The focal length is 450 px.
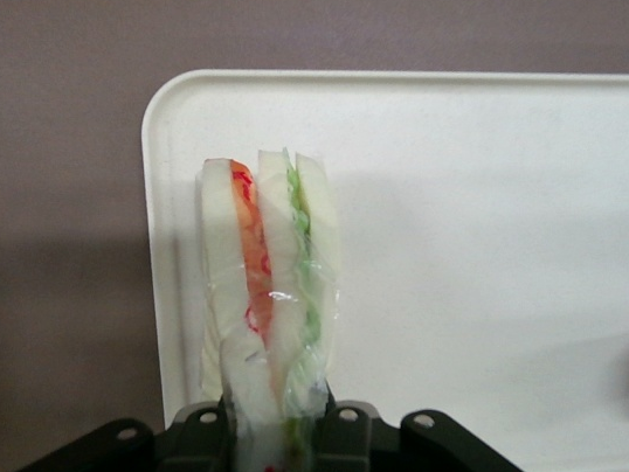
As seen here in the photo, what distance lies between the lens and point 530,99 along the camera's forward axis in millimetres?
255

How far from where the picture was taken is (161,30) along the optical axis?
0.781 ft

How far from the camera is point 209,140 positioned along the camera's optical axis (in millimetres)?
246

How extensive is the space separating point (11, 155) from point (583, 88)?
1.051 ft

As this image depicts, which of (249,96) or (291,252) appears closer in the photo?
(291,252)

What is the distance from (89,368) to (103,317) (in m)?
0.03

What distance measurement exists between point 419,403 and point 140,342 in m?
0.17

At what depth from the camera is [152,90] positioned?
243 millimetres

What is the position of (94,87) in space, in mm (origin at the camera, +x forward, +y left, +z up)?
(241, 115, 78)

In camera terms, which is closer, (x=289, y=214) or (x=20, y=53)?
(x=289, y=214)

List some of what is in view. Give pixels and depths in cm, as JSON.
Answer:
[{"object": "tray", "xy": [506, 238], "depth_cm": 26.8}]

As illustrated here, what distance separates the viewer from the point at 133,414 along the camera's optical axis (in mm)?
273

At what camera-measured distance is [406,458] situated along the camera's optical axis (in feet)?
0.35

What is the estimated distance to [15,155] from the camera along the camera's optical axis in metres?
0.24

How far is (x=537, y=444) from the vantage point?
293 millimetres

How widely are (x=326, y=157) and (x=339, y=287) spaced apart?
7.6 cm

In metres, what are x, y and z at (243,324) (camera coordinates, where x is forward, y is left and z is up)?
(0.132, 0.020, -0.026)

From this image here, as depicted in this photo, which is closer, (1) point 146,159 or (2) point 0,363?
(1) point 146,159
